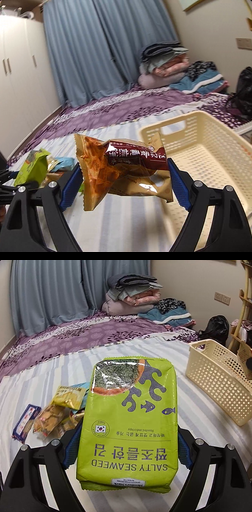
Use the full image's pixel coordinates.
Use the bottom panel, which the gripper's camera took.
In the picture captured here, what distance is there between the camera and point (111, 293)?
1081mm

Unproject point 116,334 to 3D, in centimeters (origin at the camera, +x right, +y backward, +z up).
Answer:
(-7.3, -81.3, 37.7)

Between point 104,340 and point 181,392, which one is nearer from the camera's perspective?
point 181,392

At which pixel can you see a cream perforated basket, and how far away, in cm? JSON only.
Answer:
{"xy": [218, 380], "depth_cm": 23.7}

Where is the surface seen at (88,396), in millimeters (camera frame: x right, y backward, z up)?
(-33, -102, -9)

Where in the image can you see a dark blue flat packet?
[24, 424]

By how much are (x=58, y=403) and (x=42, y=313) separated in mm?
1356

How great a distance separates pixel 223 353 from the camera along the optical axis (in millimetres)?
323

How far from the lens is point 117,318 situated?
109.7 centimetres

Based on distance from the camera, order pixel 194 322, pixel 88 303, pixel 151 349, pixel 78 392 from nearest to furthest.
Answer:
pixel 78 392
pixel 151 349
pixel 194 322
pixel 88 303

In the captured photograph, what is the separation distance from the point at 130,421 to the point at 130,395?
2.2 centimetres

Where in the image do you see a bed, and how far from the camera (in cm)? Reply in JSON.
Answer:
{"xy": [30, 384], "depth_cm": 35.6}

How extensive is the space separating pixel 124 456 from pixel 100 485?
0.107ft

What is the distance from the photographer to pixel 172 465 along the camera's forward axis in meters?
0.068

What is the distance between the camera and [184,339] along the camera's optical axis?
0.794m

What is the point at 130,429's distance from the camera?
8.7cm

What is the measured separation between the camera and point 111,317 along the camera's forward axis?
3.737ft

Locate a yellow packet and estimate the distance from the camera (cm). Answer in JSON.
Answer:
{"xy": [69, 396], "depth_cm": 21.8}

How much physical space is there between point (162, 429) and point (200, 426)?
0.207 meters

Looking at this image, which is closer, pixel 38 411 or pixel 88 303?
pixel 38 411

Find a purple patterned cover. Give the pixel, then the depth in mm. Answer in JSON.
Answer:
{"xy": [81, 336], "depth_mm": 812}

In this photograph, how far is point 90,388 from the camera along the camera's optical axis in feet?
0.343
